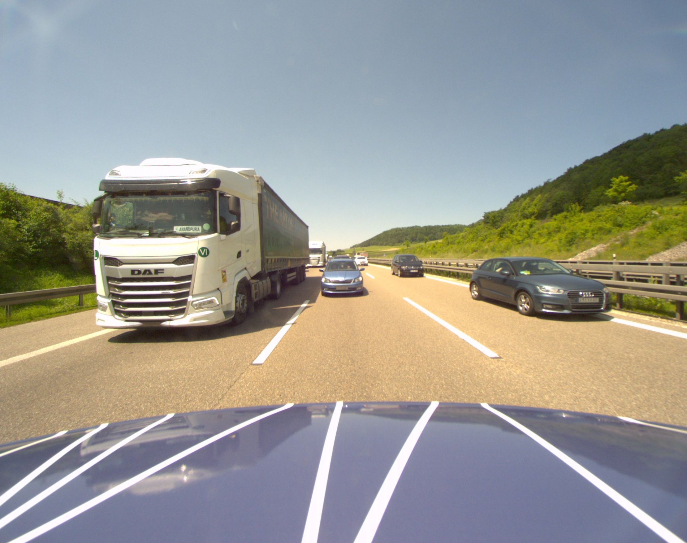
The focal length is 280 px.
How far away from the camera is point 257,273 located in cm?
802

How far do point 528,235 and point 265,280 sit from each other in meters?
58.3

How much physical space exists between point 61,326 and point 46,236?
7925 millimetres

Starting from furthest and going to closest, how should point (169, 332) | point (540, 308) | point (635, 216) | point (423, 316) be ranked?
point (635, 216) → point (423, 316) → point (540, 308) → point (169, 332)

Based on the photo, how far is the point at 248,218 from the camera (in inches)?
286

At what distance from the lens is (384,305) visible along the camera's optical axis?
9.53m

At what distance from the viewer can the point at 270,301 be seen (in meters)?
10.3

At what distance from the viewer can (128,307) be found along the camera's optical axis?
5.16 metres

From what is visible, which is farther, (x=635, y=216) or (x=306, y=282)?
(x=635, y=216)

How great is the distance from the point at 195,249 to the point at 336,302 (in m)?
5.94

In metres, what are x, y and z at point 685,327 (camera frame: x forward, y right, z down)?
(6.34, 7.48, 1.22)

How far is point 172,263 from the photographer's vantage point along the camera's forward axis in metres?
5.10

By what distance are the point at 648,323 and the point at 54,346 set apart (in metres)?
12.9

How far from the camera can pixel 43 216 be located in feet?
42.2

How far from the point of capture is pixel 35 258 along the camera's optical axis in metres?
11.9

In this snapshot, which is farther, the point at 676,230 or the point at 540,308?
the point at 676,230

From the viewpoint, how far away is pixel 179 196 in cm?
504

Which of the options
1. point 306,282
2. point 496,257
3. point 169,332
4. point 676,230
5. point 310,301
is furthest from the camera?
point 496,257

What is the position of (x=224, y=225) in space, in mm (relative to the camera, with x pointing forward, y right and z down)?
(6320, -2721, -1041)

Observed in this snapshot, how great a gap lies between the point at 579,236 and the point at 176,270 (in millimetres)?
50751

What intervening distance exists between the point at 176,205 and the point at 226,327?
257cm

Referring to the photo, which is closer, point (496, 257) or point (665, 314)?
point (665, 314)

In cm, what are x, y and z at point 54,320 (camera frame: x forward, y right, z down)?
(802, -830, 141)
